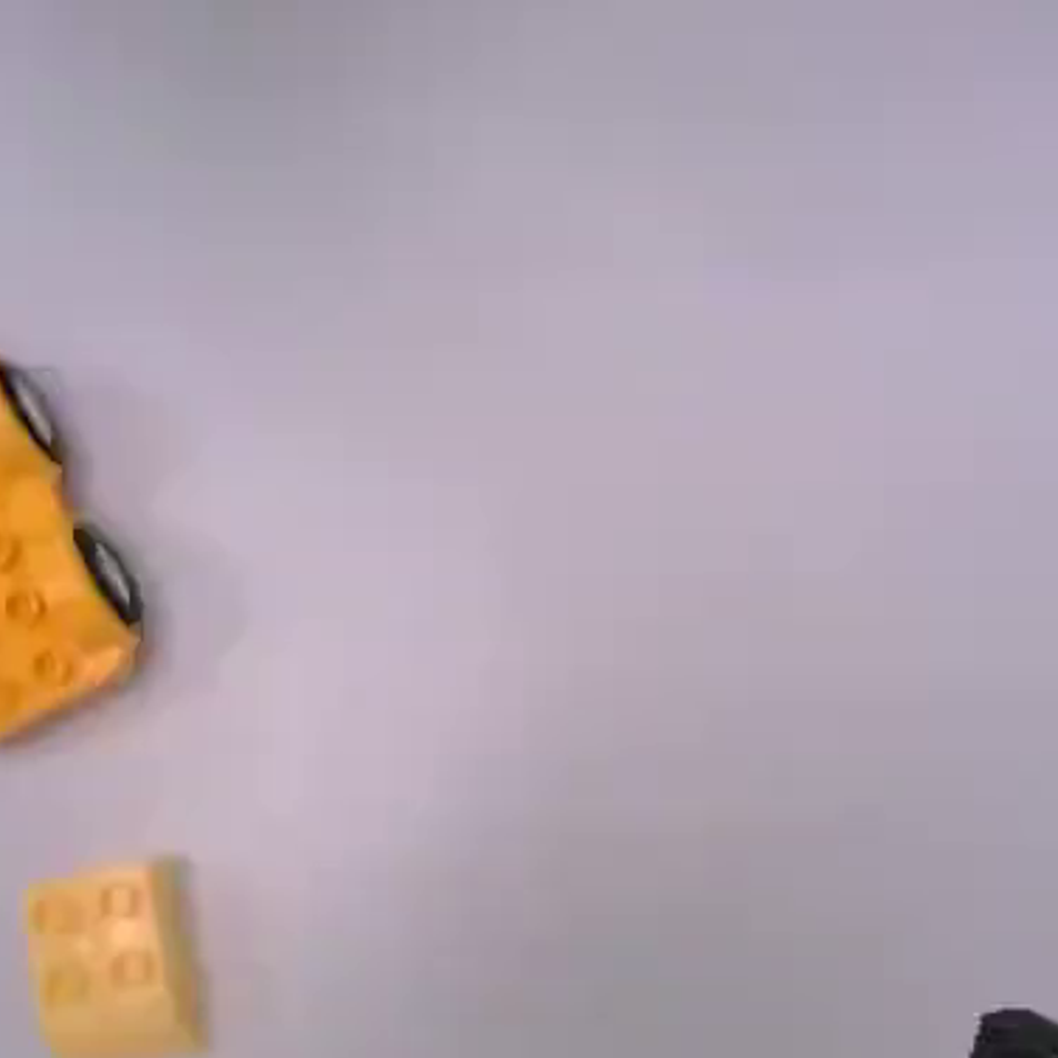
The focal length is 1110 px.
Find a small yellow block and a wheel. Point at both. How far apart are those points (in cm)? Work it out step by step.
Small yellow block: pixel (116, 1000), depth ≈ 25.2 cm
Wheel: pixel (99, 552), depth ≈ 27.0 cm
Gap in the image plane ≈ 10.5 cm
Depth gap = 27.0 - 25.2 = 1.8 cm
Total distance = √(gap in the image plane² + depth gap²) = √(10.5² + 1.8²) = 10.7 cm
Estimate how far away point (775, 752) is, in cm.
27.0
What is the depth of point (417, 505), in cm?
28.3
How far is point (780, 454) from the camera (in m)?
0.280
